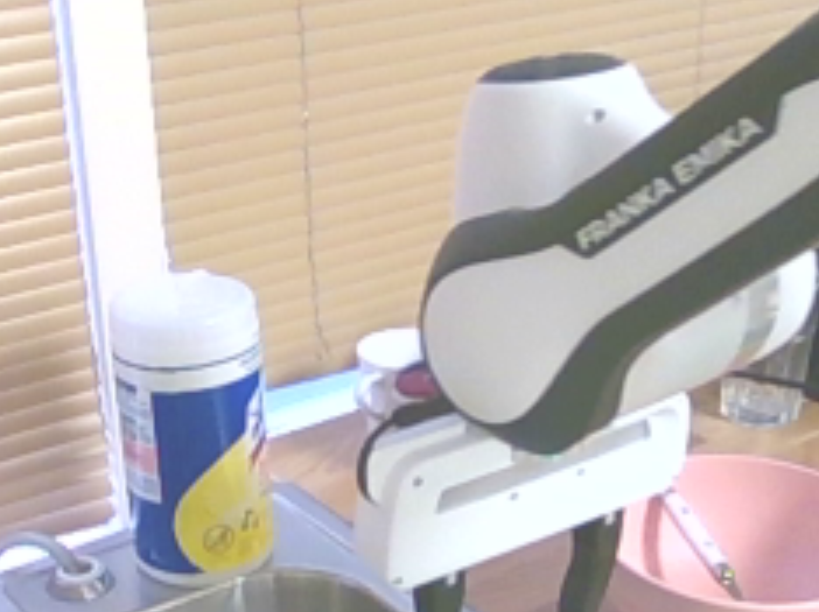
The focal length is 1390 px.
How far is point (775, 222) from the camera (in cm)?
45.1
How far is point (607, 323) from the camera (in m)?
0.507
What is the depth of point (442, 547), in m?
0.711
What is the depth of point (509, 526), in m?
0.728
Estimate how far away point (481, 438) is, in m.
0.697
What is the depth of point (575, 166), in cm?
62.5
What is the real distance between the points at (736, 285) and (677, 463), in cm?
31.7
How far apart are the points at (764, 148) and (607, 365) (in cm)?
10.4
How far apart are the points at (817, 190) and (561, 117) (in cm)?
19.4
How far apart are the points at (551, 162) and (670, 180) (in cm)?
15.4
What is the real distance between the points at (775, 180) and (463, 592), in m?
0.349
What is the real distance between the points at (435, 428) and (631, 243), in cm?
22.2
